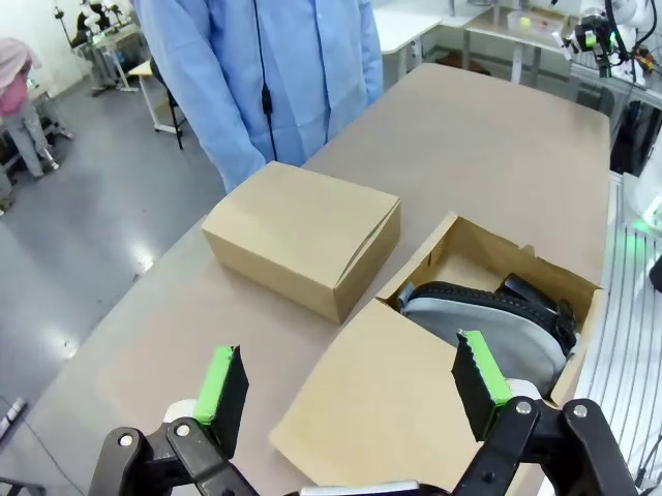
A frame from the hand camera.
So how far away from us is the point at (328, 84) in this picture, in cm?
73.2cm or so.
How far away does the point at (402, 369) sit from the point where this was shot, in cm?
37.8cm or so.
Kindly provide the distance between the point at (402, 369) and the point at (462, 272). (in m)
It's about 0.225m.
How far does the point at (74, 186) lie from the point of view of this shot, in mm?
2361mm from the camera.
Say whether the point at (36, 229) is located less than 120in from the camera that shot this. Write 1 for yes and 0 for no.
1
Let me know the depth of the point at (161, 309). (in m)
About 0.535m.
